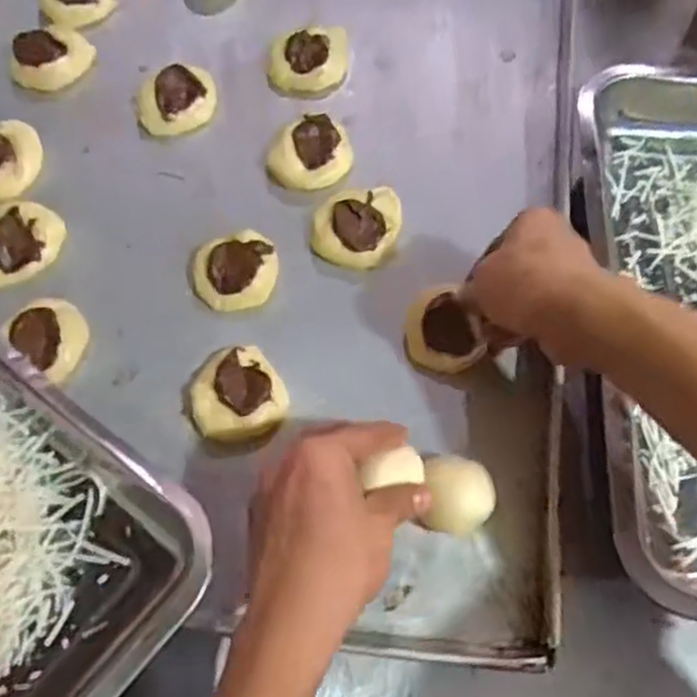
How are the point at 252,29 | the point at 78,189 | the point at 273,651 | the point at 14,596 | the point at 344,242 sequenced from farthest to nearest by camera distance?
the point at 252,29, the point at 78,189, the point at 344,242, the point at 14,596, the point at 273,651

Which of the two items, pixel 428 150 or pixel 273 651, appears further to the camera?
pixel 428 150

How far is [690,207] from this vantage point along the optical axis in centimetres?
46.7

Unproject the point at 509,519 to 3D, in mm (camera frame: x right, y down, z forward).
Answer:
(89, 95, 391)

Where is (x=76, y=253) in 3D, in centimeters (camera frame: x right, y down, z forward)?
(-17.8, -6.2, 48.2)

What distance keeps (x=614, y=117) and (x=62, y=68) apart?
39.2cm

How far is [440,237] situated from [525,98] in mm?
133

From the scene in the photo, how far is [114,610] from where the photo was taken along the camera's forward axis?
364 millimetres

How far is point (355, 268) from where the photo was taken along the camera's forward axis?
0.463 metres

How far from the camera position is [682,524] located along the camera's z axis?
37.7 cm

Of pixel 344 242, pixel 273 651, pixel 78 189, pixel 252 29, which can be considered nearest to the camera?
pixel 273 651

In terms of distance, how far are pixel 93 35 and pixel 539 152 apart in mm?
344

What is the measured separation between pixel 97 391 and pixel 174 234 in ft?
0.395

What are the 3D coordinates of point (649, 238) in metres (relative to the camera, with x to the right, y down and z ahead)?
(0.196, -0.071, 0.460)

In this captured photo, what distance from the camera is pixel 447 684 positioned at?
371 mm

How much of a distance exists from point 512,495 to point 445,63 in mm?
324

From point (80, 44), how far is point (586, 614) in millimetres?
515

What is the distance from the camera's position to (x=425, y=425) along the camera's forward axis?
0.420 metres

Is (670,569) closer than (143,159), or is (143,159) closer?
(670,569)

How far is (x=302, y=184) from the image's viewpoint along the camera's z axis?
0.488 meters

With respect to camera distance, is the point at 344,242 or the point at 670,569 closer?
the point at 670,569

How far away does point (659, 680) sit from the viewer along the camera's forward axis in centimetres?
36.1

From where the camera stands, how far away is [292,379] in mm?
443
